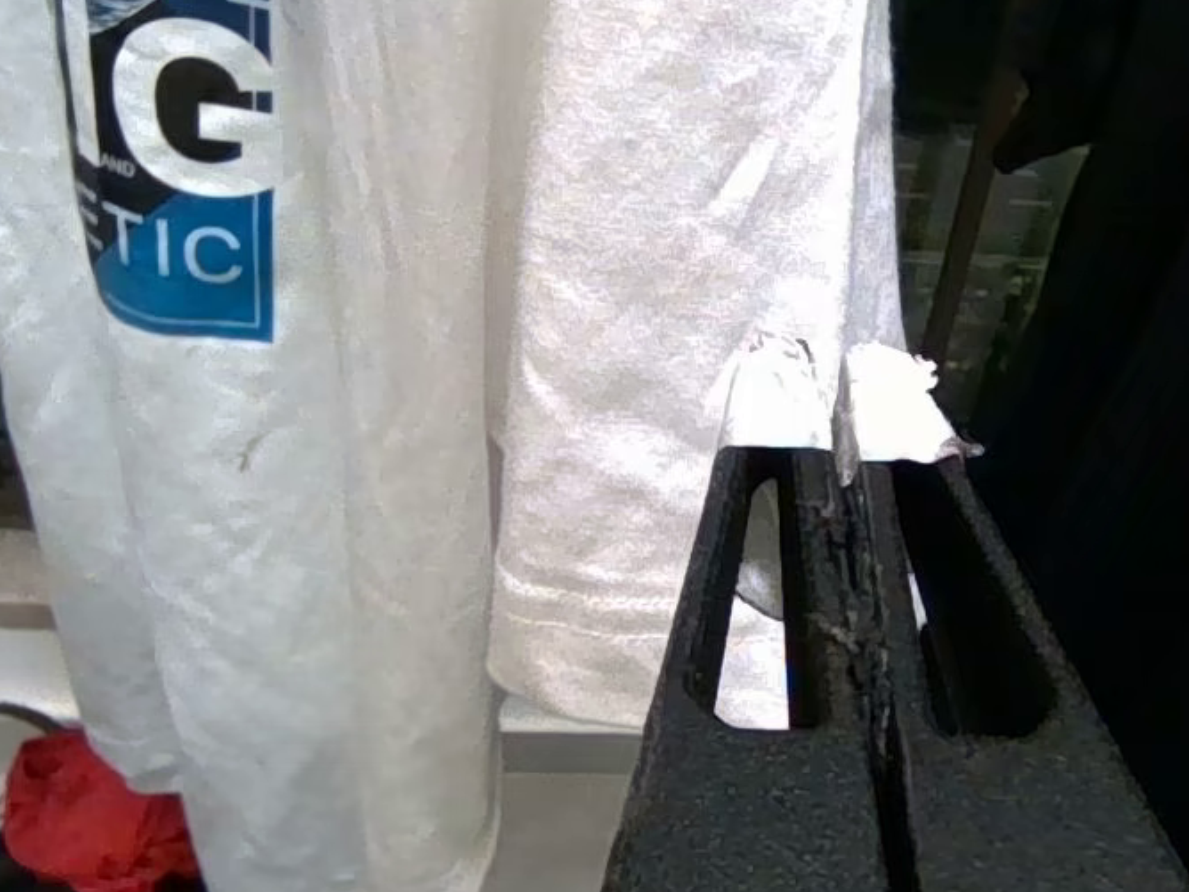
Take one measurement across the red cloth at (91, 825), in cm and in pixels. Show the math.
Physical size: about 13.4 cm
Opposite edges: (11, 770), (165, 876)
Size in the image = sqrt((165 - 11)^2 + (876 - 770)^2) = 187 px
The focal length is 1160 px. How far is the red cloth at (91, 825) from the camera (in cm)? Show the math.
Depth = focal length * physical size / size in the image = 1160 * 13.4 / 187 = 83.1 cm
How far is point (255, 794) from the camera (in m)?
0.422
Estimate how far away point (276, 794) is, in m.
0.424
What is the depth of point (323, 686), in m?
0.396
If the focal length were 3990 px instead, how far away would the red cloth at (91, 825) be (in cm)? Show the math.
Depth = focal length * physical size / size in the image = 3990 * 13.4 / 187 = 285.9 cm
